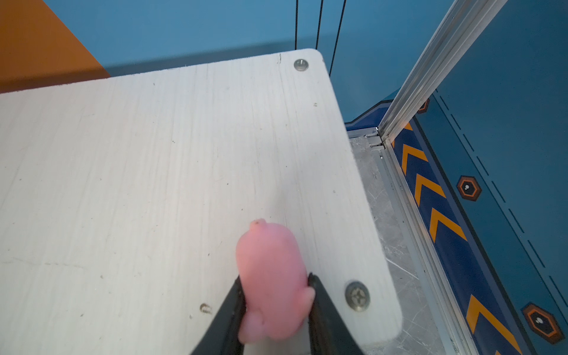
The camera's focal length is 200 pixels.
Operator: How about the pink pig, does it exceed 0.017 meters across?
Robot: yes
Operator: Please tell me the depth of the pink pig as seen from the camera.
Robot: approx. 0.087 meters
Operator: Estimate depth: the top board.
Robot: approx. 0.133 meters
